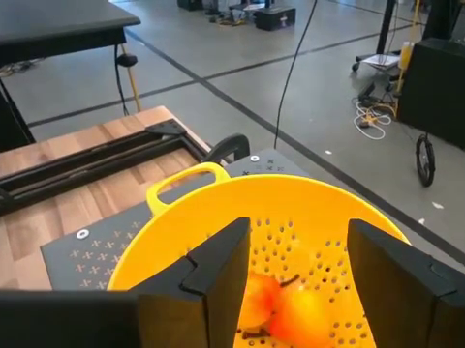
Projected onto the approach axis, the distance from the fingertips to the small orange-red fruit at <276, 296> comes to 6.7cm.
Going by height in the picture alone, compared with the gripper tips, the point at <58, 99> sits higher.
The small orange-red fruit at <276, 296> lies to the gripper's left.
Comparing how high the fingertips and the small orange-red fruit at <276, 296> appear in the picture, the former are higher.
